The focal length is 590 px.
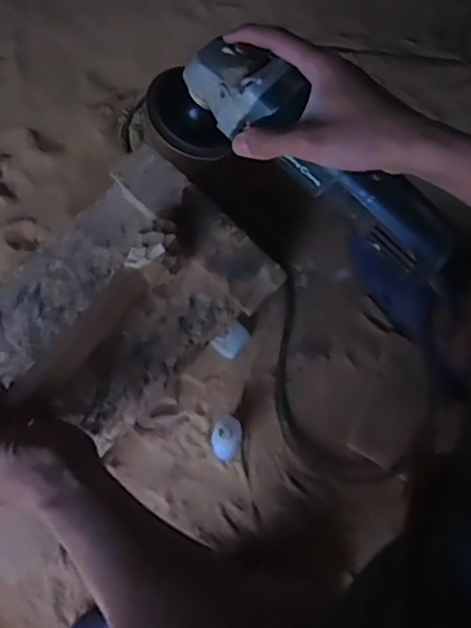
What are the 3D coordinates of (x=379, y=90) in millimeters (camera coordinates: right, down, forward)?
(108, -165, 420)

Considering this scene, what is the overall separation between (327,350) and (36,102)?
566 mm

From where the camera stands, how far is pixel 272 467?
0.785 metres

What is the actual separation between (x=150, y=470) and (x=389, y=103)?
0.535 m

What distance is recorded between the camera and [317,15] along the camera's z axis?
3.061ft

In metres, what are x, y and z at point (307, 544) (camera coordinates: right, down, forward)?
(0.078, 0.237, 0.764)

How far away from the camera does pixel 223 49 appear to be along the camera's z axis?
44.1 centimetres

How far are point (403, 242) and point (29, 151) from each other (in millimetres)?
622

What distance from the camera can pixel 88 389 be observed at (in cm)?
63.6

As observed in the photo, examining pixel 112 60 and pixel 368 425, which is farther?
pixel 112 60

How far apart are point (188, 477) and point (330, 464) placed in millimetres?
168

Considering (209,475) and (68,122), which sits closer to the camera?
(209,475)

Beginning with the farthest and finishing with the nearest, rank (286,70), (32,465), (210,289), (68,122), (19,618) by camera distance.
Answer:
(68,122) → (19,618) → (210,289) → (32,465) → (286,70)

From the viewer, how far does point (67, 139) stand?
861 mm

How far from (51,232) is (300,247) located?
354mm

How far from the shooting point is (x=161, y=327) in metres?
0.650

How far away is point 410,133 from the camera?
0.393 m

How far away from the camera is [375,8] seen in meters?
0.933

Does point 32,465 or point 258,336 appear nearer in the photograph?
point 32,465

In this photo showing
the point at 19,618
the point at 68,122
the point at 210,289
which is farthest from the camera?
the point at 68,122

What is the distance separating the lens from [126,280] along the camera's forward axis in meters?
0.659

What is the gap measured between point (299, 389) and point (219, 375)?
0.102 metres

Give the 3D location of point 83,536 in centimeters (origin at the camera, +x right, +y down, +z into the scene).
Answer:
(-10.2, 13.8, 45.1)
